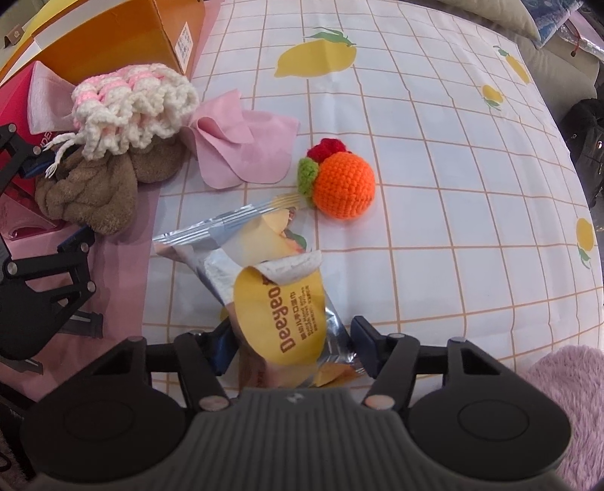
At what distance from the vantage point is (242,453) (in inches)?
1.59

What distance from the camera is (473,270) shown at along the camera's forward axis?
177 mm

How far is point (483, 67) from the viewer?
252 millimetres

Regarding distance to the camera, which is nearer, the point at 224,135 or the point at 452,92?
the point at 224,135

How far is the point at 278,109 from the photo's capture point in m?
0.220

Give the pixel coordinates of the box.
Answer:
[113,34]

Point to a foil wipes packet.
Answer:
[280, 305]

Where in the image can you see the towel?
[95,192]

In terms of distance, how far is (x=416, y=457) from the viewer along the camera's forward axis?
39mm

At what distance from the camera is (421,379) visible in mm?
145

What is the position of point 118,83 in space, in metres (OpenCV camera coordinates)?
(-0.109, -0.105, 0.123)

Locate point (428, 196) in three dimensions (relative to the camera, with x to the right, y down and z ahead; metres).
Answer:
(0.099, -0.044, 0.195)

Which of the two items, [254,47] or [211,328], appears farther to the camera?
[254,47]

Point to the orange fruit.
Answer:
(345, 185)

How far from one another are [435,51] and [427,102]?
11.9cm

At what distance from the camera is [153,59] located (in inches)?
7.15

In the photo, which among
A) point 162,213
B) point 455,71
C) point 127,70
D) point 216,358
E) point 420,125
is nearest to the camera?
point 216,358

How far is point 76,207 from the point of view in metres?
0.153

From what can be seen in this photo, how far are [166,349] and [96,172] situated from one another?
14.6 cm

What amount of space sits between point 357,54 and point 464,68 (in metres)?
0.143

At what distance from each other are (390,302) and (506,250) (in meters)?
0.113
